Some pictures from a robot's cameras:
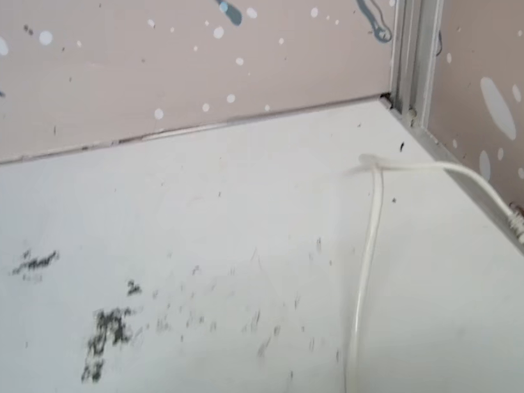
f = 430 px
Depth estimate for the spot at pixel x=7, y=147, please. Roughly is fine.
Around 479 millimeters.
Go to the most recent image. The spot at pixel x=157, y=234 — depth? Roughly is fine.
Close to 345 millimeters.
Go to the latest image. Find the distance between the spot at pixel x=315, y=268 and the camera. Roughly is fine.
Somewhere near 301 millimeters.
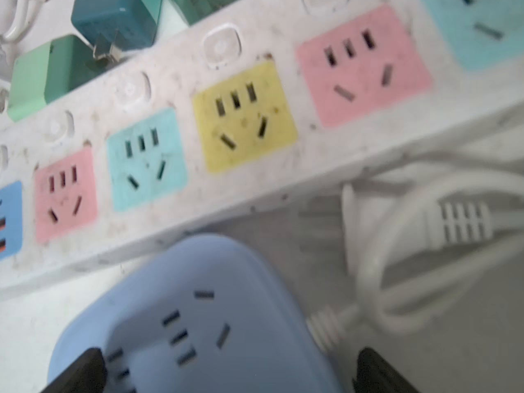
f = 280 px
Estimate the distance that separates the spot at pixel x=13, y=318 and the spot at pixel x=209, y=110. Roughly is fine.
My estimate is 157 millimeters.
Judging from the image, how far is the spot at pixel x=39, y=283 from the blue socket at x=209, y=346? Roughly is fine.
99 millimeters or so.
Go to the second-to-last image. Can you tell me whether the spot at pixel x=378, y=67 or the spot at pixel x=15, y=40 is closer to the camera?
The spot at pixel x=15, y=40 is closer to the camera.
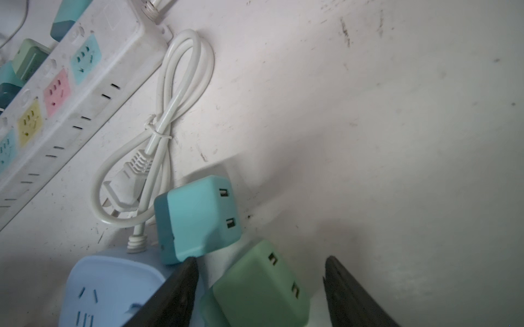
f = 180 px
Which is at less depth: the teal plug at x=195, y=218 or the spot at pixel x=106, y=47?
The teal plug at x=195, y=218 is closest.
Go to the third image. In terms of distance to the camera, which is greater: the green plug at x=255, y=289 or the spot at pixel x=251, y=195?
The spot at pixel x=251, y=195 is further.
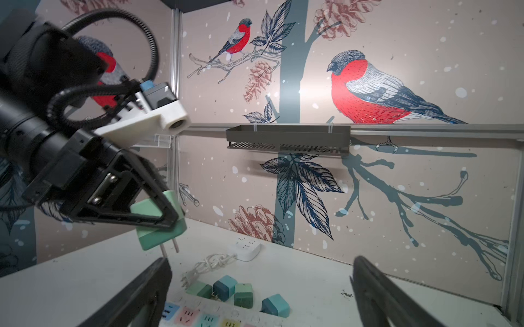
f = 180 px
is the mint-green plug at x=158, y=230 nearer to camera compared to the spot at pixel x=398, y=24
yes
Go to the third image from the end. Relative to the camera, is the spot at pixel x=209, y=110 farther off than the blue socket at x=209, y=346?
yes
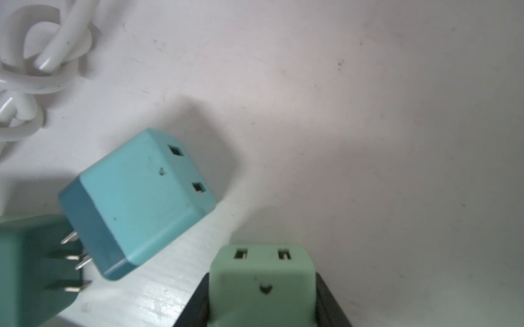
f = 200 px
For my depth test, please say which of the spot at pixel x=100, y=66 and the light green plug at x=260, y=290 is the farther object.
I'd go with the spot at pixel x=100, y=66.
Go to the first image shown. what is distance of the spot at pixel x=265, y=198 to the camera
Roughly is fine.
The depth is 366 millimeters.
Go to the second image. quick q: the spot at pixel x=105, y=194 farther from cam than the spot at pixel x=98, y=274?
no
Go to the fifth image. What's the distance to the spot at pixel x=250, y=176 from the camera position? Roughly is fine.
97 millimeters from the camera.
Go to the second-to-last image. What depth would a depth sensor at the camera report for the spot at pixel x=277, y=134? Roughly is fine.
Approximately 556 millimeters.
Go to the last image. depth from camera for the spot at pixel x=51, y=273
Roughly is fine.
Roughly 87 millimeters from the viewpoint.
